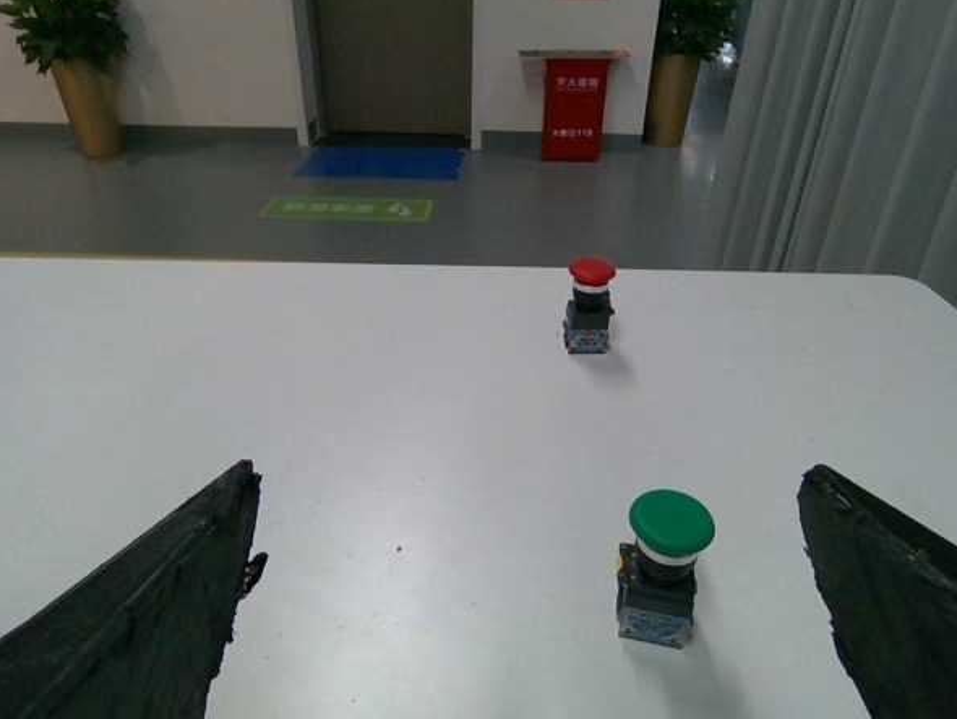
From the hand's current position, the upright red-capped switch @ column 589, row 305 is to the right.
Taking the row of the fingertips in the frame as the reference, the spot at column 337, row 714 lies below it.
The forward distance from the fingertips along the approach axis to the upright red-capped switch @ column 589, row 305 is 0.393m.
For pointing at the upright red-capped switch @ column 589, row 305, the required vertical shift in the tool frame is down.
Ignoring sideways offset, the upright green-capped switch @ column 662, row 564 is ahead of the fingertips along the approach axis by 0.119m.
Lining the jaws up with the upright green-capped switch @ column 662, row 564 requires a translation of 0.078m right and 0.158m down.
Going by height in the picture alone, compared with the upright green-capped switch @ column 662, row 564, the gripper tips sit higher.
